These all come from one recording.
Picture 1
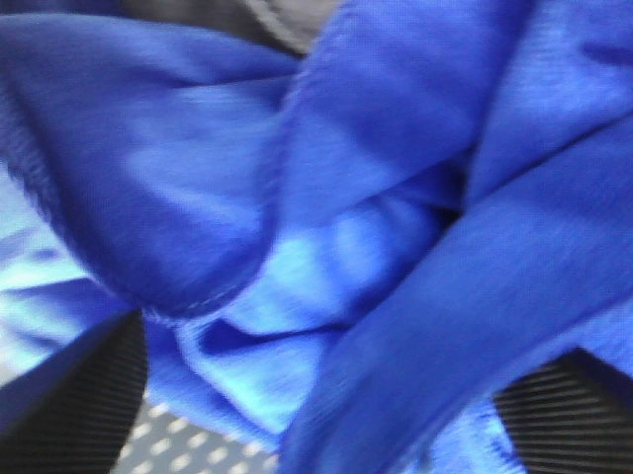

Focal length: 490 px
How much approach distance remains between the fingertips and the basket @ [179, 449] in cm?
5.0 centimetres

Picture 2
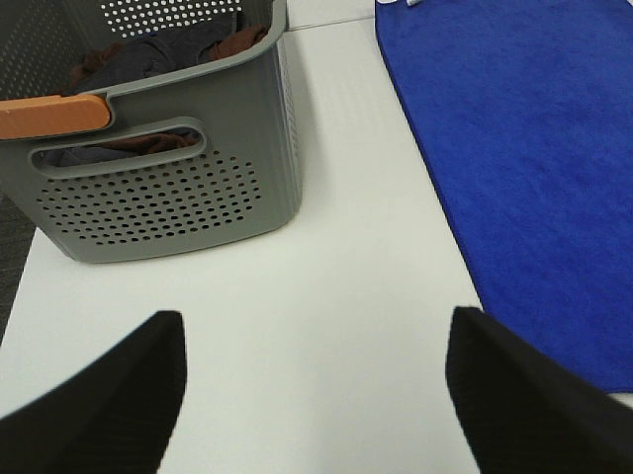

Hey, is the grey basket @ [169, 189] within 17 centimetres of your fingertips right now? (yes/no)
no

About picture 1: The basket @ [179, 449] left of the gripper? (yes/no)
yes

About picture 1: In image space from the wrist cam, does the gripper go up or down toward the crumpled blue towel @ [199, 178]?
up

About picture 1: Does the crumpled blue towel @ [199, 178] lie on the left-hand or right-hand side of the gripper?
left

